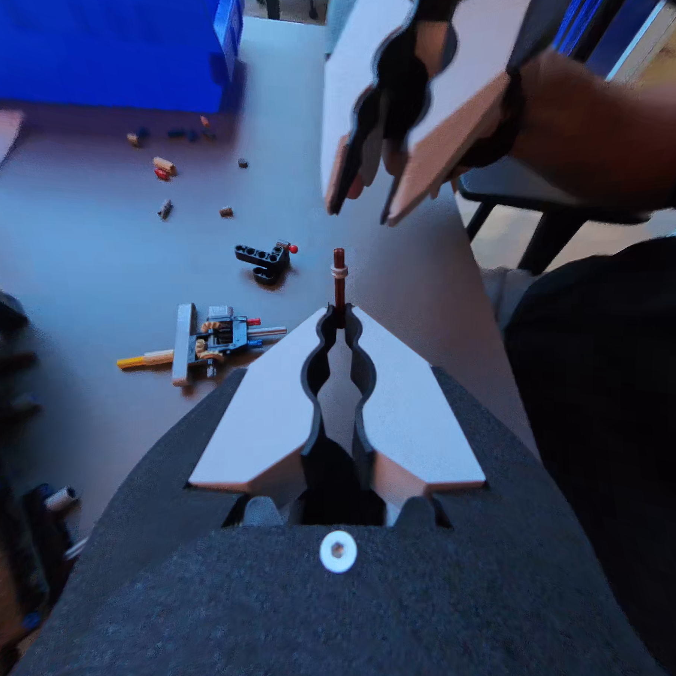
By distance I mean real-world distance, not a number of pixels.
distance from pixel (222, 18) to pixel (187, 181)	17.8 centimeters.
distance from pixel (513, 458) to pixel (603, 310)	23.7 centimeters.
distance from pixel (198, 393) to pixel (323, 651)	15.1 centimeters.
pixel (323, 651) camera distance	3.9 centimeters.
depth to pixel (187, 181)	25.3 centimeters.
